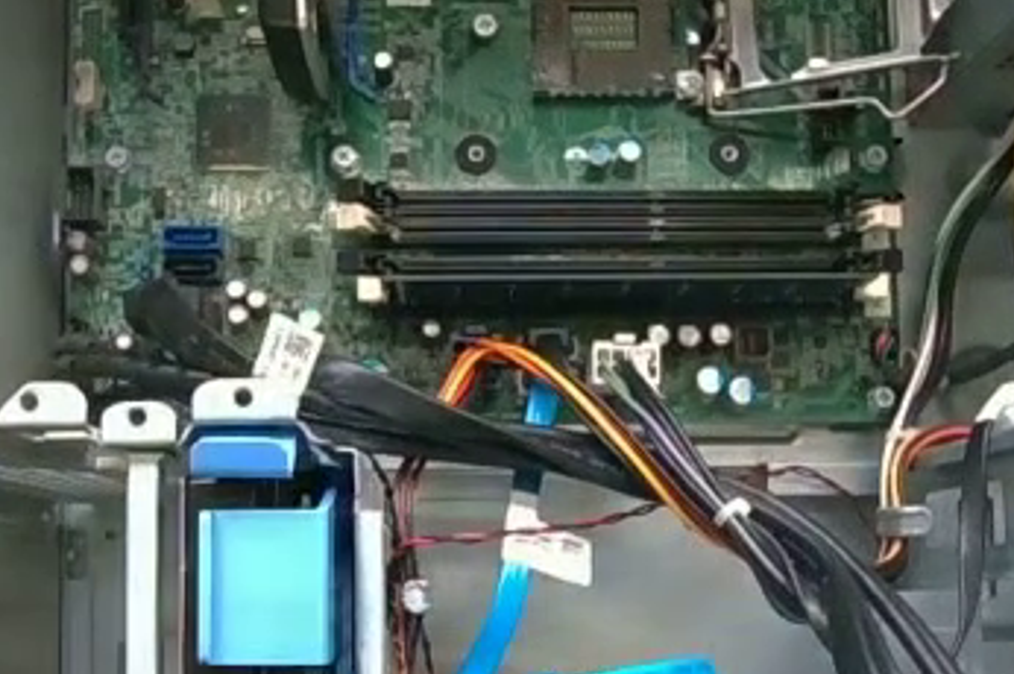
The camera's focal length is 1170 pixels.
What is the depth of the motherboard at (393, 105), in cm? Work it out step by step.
Real size ≈ 24.0 cm
Endpoints: (72, 96), (892, 119)
Size in pixels = √((892 − 72)² + (119 − 96)²) = 820 px
Depth = focal length × real size ÷ size in pixels = 1170 × 24.0 ÷ 820 = 34.2 cm
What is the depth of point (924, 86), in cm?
32.5
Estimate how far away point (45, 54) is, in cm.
32.1
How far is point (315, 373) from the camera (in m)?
0.270
